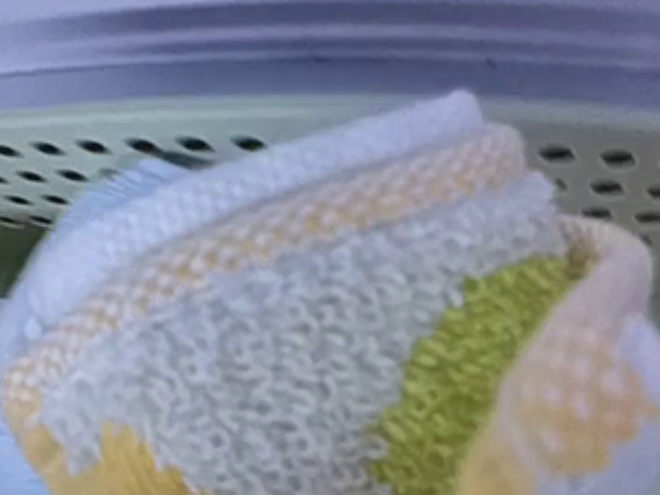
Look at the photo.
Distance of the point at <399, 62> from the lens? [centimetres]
27.3 centimetres

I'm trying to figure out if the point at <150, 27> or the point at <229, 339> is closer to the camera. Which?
the point at <229, 339>

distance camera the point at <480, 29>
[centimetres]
25.7 centimetres

